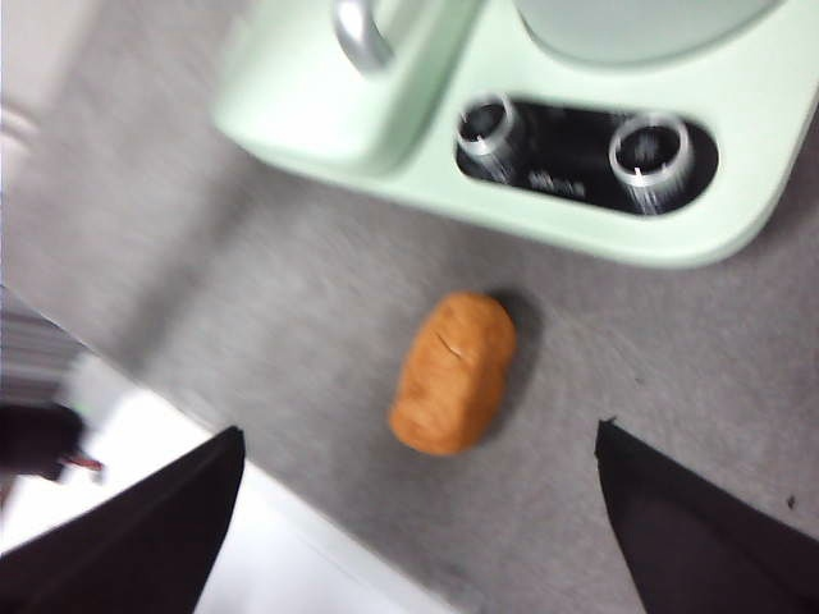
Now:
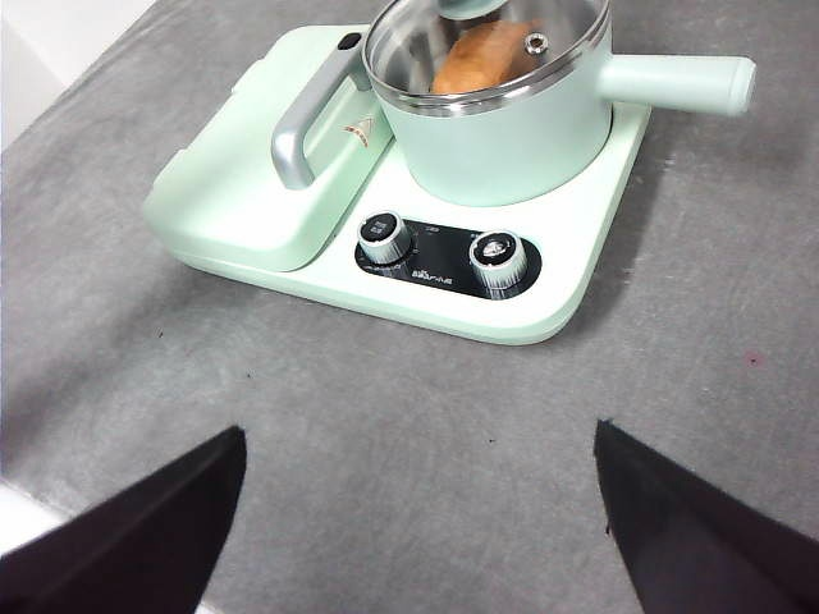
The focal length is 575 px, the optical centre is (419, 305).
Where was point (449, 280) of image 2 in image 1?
[581, 186]
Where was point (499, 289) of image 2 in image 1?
[655, 205]
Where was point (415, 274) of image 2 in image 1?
[534, 178]
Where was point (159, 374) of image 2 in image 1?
[265, 284]
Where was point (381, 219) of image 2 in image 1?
[484, 108]
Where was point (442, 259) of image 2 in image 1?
[570, 158]
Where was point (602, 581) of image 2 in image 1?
hidden
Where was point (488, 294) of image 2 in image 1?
[638, 210]
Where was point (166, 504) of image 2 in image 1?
on the gripper
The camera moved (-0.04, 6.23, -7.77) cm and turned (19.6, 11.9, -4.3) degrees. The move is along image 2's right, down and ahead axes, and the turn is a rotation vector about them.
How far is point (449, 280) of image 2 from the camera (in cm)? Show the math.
Match in image 1: (581, 186)
Lens distortion: small
With the camera's turn undone = (581, 186) rotated by (-19.6, -11.9, 4.3) degrees = (457, 394)
Shift in y = 394 - 280 = 114 px
Pixels from centre = 394 - 305 = 89 px
Depth = (focal length × move down - pixels from centre × move ahead) / shift = (575 × 6.23 - 89 × (-7.77)) / 114 = (3582.25 - (-691.53)) / 114 = 4273.78 / 114 = 37.5 cm
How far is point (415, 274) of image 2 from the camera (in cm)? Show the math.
Match in image 1: (534, 178)
Lens distortion: small
With the camera's turn undone = (534, 178) rotated by (-19.6, -11.9, 4.3) degrees = (413, 382)
Shift in y = 382 - 274 = 108 px
Pixels from centre = 382 - 305 = 77 px
Depth = (focal length × move down - pixels from centre × move ahead) / shift = (575 × 6.23 - 77 × (-7.77)) / 108 = (3582.25 - (-598.29)) / 108 = 4180.54 / 108 = 38.7 cm
